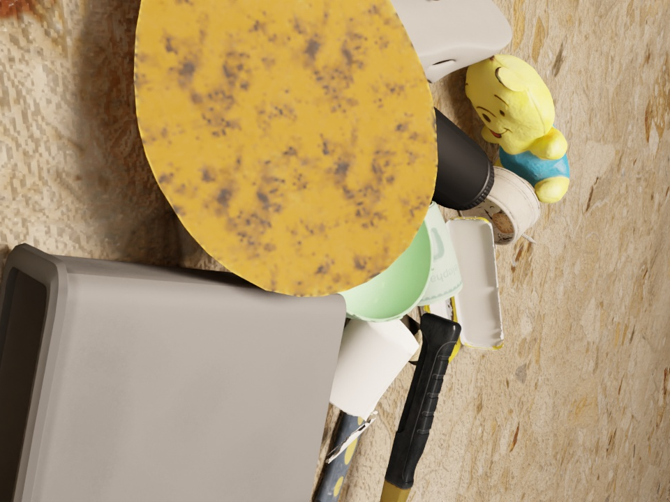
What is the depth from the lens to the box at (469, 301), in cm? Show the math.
Opposite edges: (459, 216), (472, 348)
Actual size across the view: about 17.5 cm
Apparent size = sqrt((472 - 459)^2 + (348 - 216)^2) = 133 px
Focal length: about 640 px
Distance = focal length * actual size / apparent size = 640 * 17.5 / 133 = 84.2 cm
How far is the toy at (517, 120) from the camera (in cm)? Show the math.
Opposite edges: (494, 55), (552, 203)
Actual size across the view: about 20.1 cm
Apparent size = sqrt((552 - 494)^2 + (203 - 55)^2) = 159 px
Distance = focal length * actual size / apparent size = 640 * 20.1 / 159 = 80.9 cm
